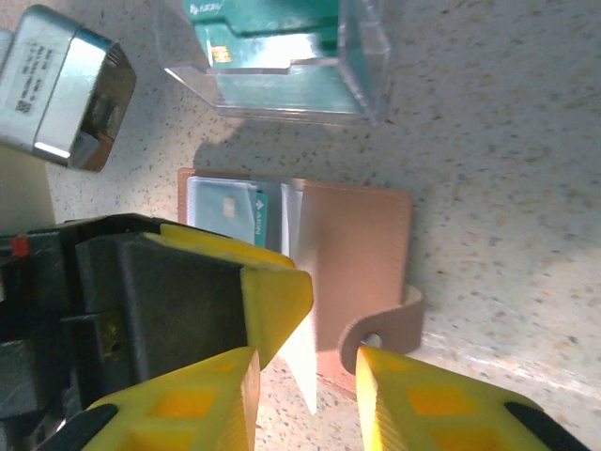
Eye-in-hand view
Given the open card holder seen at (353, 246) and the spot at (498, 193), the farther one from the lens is the open card holder seen at (353, 246).
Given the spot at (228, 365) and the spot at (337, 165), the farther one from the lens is the spot at (337, 165).
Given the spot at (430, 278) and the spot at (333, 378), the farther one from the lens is the spot at (333, 378).
